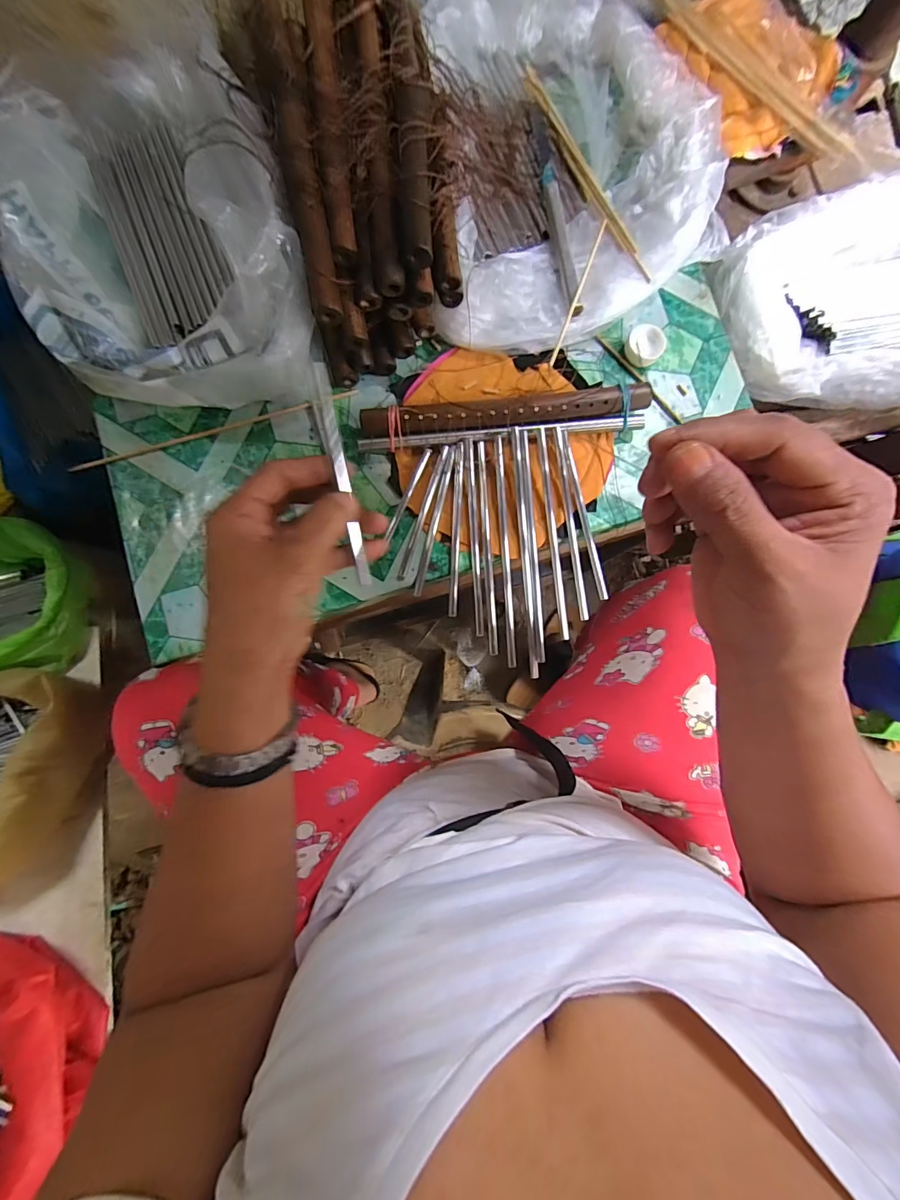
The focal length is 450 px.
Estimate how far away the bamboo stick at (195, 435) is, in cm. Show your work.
Endpoints: (70, 471), (355, 393)
Physical size ≈ 25.2 cm
Apparent size = sqrt((355 - 70)^2 + (471 - 393)^2) = 295 px
Distance from the camera = focal length * physical size / apparent size = 450 * 25.2 / 295 = 38.4 cm
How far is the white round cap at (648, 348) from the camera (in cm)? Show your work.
Endpoints: (645, 323), (645, 368)
Physical size ≈ 3.8 cm
Apparent size = 368 - 323 = 45 px
Distance from the camera = focal length * physical size / apparent size = 450 * 3.8 / 45 = 38.0 cm
